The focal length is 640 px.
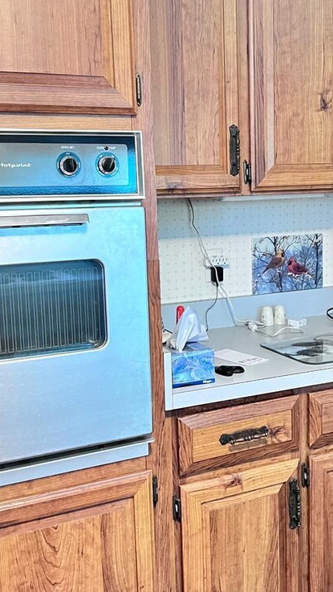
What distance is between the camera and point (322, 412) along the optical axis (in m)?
1.79

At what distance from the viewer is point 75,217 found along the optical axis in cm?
138

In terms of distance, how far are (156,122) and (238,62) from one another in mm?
326

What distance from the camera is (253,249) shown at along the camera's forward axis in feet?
7.73

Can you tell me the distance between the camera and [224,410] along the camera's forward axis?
167cm

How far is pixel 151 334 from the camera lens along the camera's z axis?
1.53m

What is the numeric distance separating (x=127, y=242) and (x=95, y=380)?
317 millimetres

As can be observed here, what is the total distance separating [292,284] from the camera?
2436 millimetres

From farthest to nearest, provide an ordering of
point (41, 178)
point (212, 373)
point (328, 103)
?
point (328, 103) > point (212, 373) > point (41, 178)

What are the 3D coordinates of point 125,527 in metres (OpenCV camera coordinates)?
(-0.10, 0.56, 1.55)

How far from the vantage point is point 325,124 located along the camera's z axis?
2.04 m

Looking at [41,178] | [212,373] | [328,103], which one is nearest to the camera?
[41,178]

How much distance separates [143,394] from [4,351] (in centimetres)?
34

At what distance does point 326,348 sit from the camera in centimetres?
198

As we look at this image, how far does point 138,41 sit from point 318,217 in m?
1.23

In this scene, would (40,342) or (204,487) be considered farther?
(204,487)

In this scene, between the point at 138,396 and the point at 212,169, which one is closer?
the point at 138,396

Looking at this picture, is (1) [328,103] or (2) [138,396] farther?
(1) [328,103]

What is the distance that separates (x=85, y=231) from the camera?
1402 millimetres

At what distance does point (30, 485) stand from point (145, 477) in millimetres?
278

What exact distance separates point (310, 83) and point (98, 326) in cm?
111

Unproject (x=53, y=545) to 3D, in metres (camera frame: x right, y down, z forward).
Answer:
(-0.26, 0.57, 1.48)

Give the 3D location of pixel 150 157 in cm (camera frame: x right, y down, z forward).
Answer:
(-4, -32, 149)
